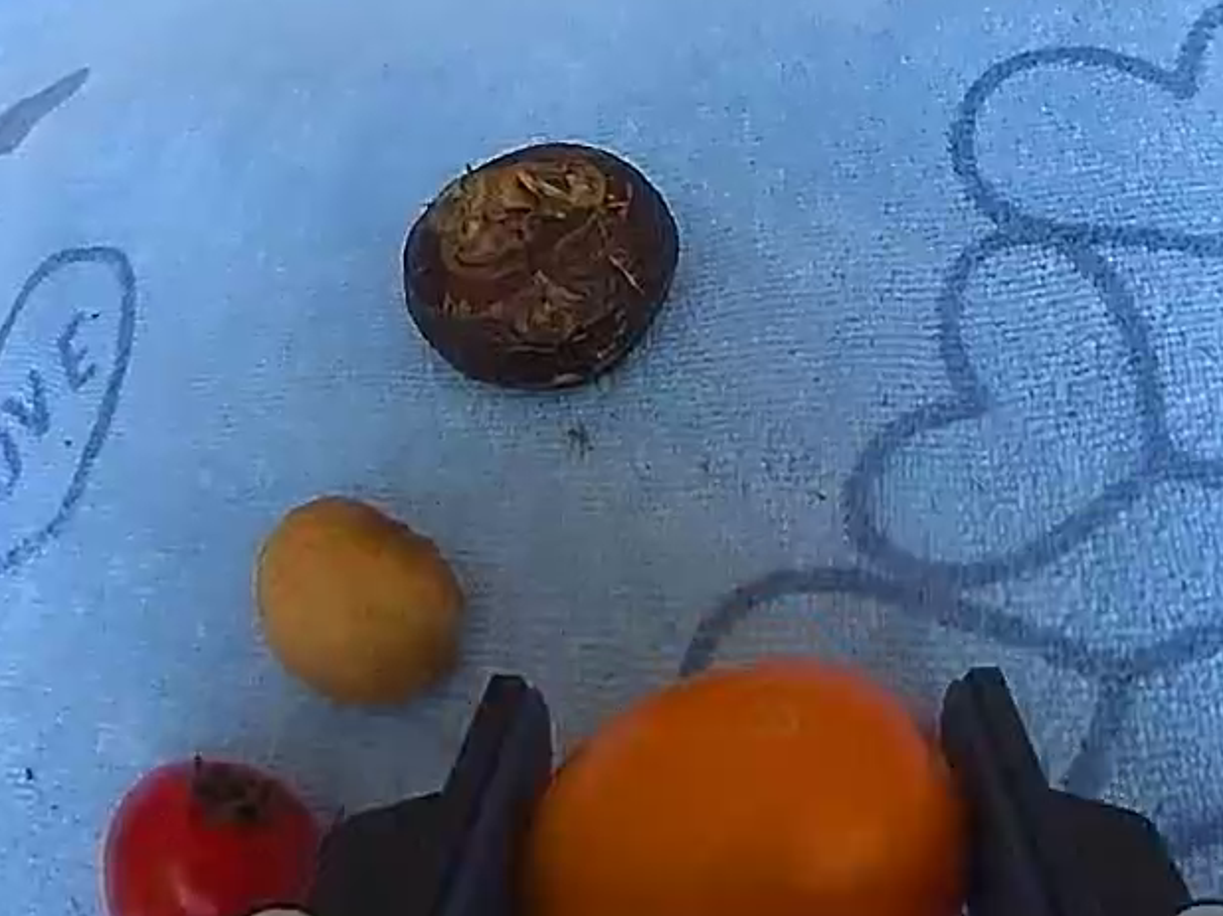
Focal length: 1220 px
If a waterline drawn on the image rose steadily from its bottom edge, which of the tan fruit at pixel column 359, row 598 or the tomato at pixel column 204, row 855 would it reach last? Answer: the tan fruit
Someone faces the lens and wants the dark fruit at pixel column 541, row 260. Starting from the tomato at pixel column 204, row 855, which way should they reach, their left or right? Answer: left
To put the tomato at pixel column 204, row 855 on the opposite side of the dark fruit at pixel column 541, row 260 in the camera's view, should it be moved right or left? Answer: right
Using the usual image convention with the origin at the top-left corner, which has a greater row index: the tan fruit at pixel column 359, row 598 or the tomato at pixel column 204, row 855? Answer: the tomato
